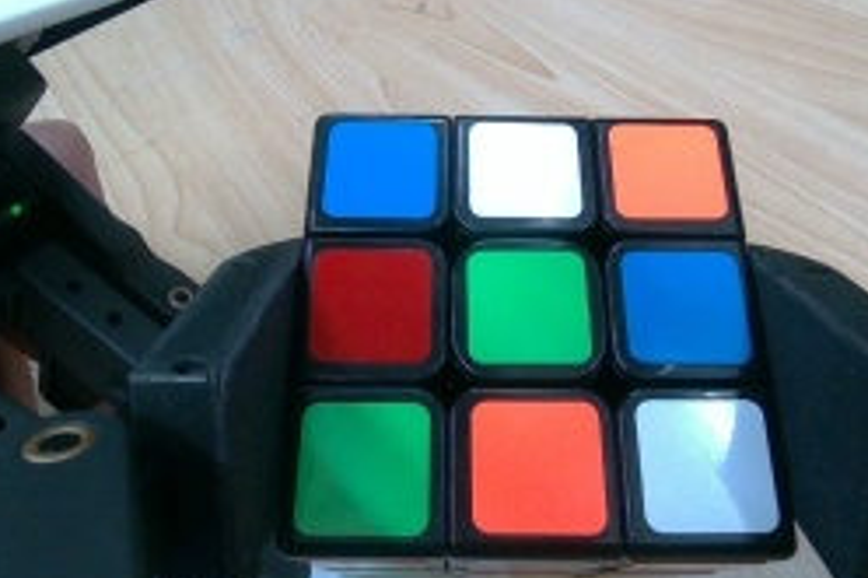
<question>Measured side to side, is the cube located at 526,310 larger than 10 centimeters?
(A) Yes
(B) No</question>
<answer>(B) No</answer>
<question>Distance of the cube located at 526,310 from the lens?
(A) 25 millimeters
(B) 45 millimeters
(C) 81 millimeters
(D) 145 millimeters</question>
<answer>(C) 81 millimeters</answer>
